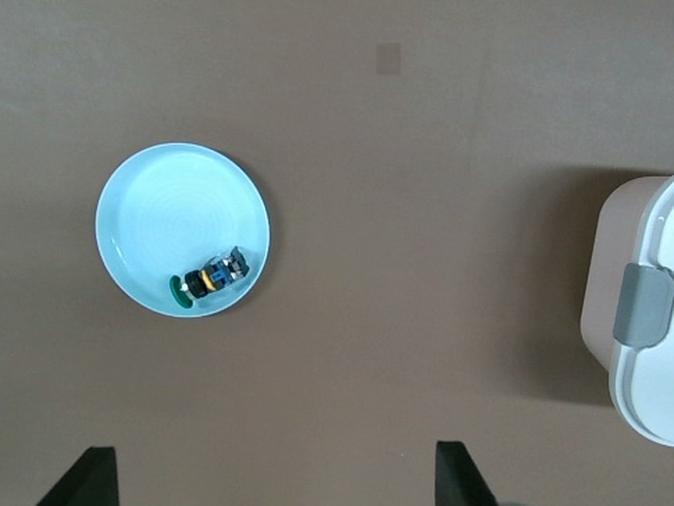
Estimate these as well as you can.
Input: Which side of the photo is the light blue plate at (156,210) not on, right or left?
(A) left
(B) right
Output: B
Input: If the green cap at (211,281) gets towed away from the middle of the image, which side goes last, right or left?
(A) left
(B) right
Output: B
